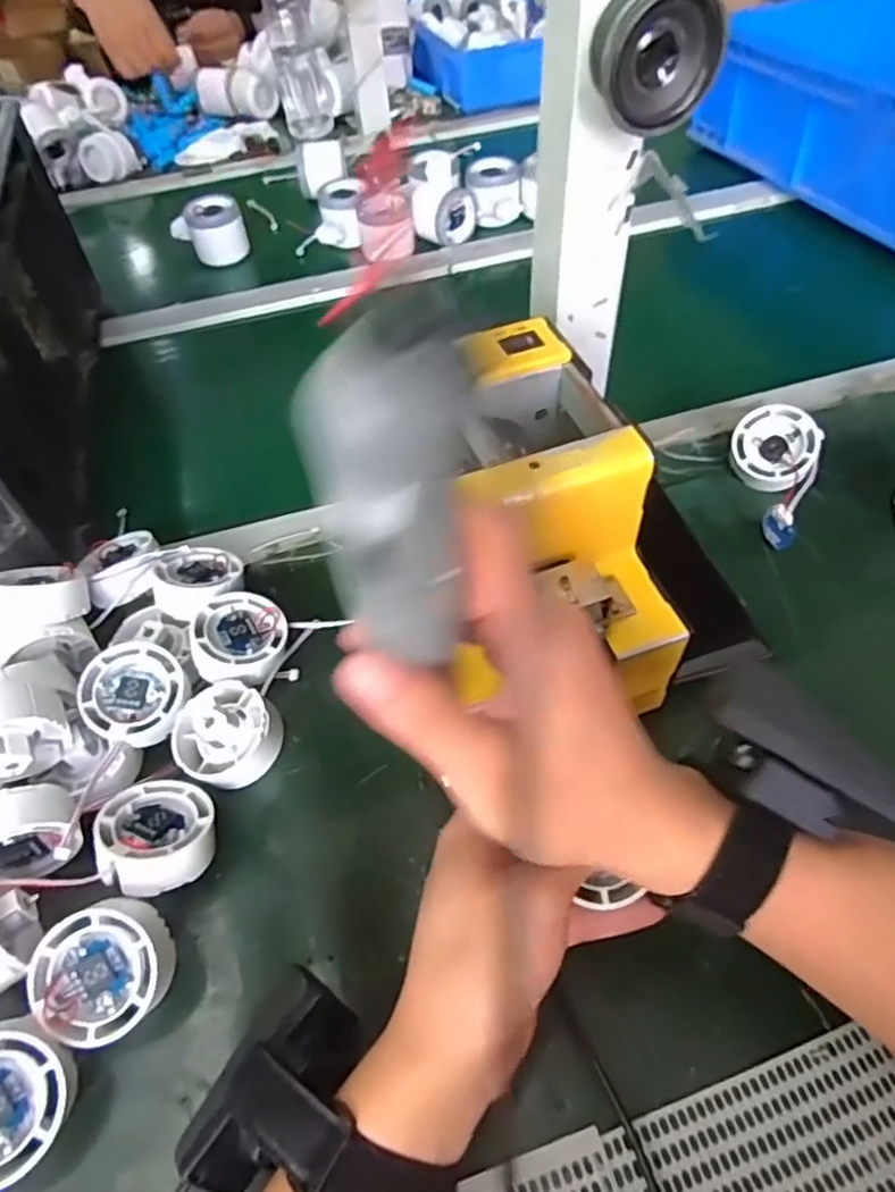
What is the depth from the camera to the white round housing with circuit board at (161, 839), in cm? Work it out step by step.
Edges: (93, 839), (215, 839)
Real size across the view ≈ 6.1 cm
Size in pixels = 215 − 93 = 122 px
Focal length ≈ 690 px
Depth = focal length × real size / size in pixels = 690 × 6.1 / 122 = 34.5 cm
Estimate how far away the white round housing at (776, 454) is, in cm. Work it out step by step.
Edges: (729, 447), (822, 447)
Real size across the view ≈ 6.4 cm
Size in pixels = 822 − 729 = 93 px
Depth = focal length × real size / size in pixels = 690 × 6.4 / 93 = 47.5 cm
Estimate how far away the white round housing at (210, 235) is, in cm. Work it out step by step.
Edges: (170, 230), (247, 230)
Real size across the view ≈ 8.5 cm
Size in pixels = 247 − 170 = 77 px
Depth = focal length × real size / size in pixels = 690 × 8.5 / 77 = 76.2 cm
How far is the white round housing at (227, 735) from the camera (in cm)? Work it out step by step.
Edges: (170, 736), (284, 736)
Real size across the view ≈ 6.3 cm
Size in pixels = 284 − 170 = 114 px
Depth = focal length × real size / size in pixels = 690 × 6.3 / 114 = 38.1 cm
